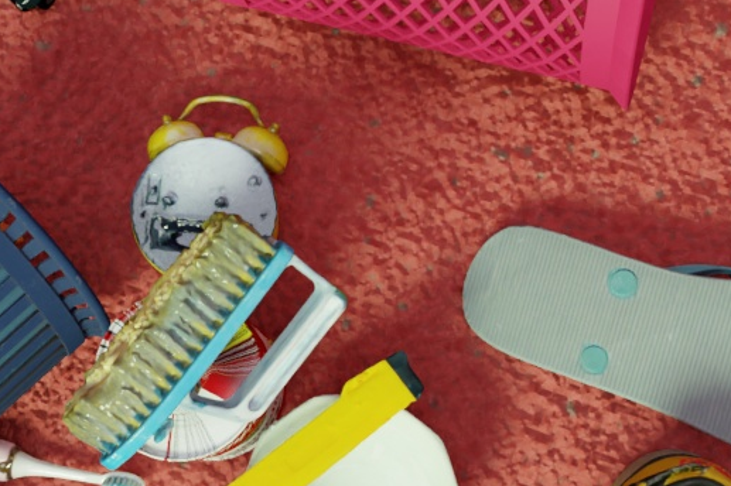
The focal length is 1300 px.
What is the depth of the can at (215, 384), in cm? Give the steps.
Edge pixels: (96, 352), (266, 351)
Actual span across the line of sight ≈ 9.2 cm
Span in pixels = √((266 - 96)² + (352 - 351)²) = 170 px
Distance = focal length · actual span / span in pixels = 1300 · 9.2 / 170 = 70.4 cm
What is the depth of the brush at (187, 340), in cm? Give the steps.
Edge pixels: (285, 244), (104, 467)
Actual span across the line of sight ≈ 13.7 cm
Span in pixels = √((285 - 104)² + (467 - 244)²) = 287 px
Distance = focal length · actual span / span in pixels = 1300 · 13.7 / 287 = 62.1 cm
